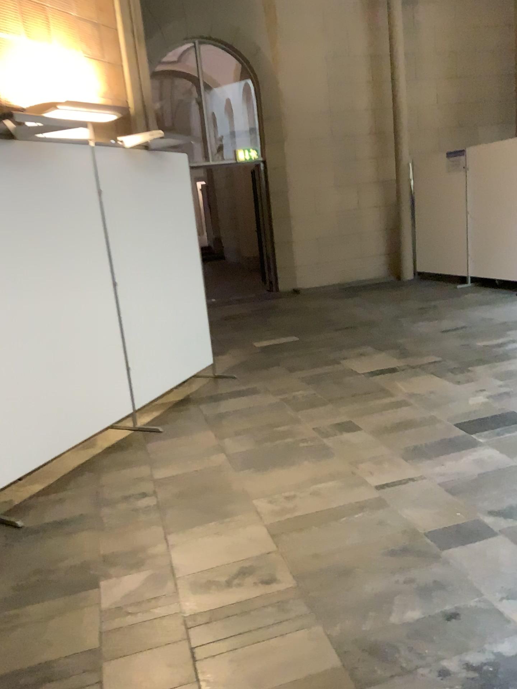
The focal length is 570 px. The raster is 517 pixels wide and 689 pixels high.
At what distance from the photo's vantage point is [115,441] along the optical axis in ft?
12.7

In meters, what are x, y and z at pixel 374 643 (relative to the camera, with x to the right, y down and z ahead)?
(0.38, 1.00, 1.91)

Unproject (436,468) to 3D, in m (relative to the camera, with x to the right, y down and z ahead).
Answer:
(0.94, 0.67, 3.03)

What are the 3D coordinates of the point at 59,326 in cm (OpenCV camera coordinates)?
(-119, -10, 341)

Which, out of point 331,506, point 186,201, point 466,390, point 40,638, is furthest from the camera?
point 186,201

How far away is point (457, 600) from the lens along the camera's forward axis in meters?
2.06

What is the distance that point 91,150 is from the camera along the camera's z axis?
3.68 metres

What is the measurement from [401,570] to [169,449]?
1.82 metres

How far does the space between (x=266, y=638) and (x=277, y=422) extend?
198 centimetres

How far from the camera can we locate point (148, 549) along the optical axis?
259 cm

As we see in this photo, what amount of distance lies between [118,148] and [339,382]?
240 cm

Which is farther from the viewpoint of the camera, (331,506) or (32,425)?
(32,425)

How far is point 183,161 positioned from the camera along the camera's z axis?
15.4 ft

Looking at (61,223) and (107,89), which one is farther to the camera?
(107,89)

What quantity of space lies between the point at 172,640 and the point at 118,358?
2225 mm

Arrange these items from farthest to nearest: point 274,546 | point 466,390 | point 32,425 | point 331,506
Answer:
point 466,390, point 32,425, point 331,506, point 274,546

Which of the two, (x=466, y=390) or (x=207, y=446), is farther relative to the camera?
(x=466, y=390)

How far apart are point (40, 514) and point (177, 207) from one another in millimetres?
2619

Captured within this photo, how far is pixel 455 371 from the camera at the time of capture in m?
4.58

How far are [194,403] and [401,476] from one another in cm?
193

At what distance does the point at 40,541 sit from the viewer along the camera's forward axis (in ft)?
9.03

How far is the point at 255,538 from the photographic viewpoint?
2582 mm

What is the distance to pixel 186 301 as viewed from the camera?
476 cm
